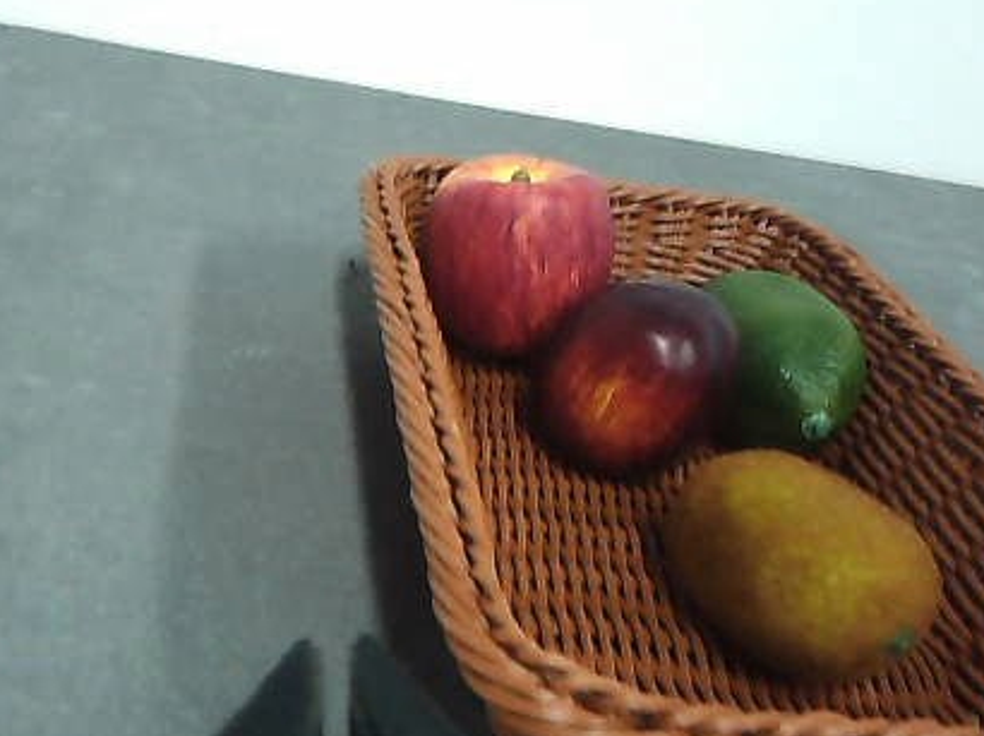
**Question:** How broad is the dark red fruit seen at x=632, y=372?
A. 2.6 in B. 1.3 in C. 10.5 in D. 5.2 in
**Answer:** A

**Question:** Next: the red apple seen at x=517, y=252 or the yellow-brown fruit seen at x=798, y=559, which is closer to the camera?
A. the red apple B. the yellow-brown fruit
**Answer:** B

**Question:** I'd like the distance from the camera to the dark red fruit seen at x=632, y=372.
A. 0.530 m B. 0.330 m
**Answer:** B

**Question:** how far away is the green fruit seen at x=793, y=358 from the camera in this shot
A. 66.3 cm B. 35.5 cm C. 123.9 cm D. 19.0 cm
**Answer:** B

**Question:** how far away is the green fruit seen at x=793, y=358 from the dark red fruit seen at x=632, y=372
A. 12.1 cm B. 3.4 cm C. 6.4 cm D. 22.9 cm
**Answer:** C

